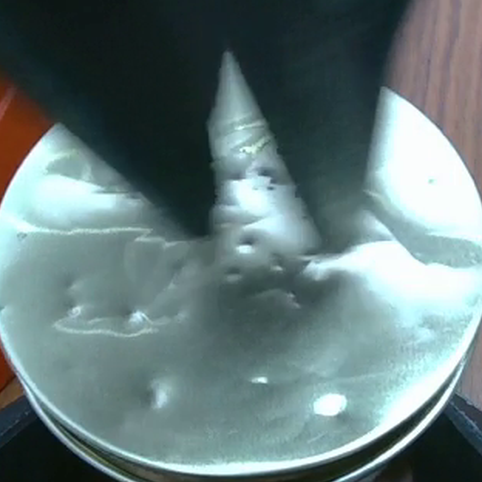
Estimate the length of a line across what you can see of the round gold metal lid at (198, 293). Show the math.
Real size ≈ 7.8 cm
Endpoints: (12, 364), (474, 188)
Apparent size = √((474 − 12)² + (364 − 188)²) = 494 px
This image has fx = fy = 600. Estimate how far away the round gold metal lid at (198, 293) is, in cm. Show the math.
Depth = focal length × real size ÷ apparent size = 600 × 7.8 ÷ 494 = 9.5 cm
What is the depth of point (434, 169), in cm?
10.3
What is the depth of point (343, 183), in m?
0.08
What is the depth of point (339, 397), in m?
0.09
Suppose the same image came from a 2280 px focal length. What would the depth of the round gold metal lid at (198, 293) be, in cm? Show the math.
Depth = focal length × real size ÷ apparent size = 2280 × 7.8 ÷ 494 = 36.0 cm
